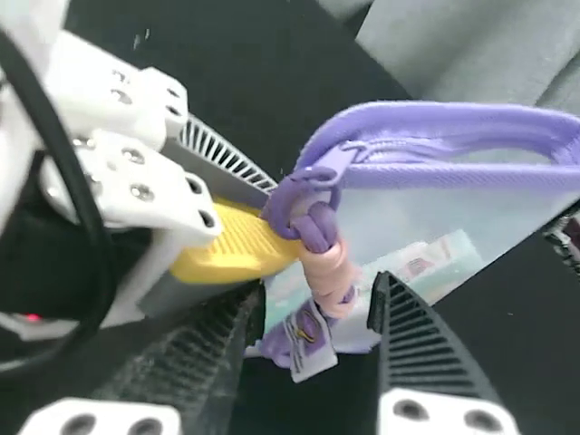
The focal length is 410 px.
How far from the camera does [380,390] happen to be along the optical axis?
80mm

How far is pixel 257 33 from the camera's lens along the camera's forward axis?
16.58 inches

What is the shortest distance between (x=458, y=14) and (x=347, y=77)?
0.692 feet

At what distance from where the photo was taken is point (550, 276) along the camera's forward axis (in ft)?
1.310

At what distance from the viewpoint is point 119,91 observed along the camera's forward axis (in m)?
0.095

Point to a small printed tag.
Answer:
(308, 343)

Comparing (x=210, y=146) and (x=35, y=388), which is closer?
(x=210, y=146)

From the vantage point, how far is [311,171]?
0.345 ft

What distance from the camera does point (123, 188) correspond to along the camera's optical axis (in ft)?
0.252

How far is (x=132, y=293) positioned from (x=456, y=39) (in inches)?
22.79

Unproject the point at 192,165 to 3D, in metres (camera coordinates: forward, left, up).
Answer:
(0.121, 0.027, 0.014)

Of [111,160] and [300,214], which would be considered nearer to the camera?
[111,160]

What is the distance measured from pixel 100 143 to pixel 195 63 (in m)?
0.321

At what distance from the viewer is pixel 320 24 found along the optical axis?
46.1 centimetres

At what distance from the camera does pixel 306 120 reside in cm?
38.9

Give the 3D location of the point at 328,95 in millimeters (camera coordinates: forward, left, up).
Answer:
(414, -44, 117)

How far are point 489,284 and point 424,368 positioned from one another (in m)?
0.326
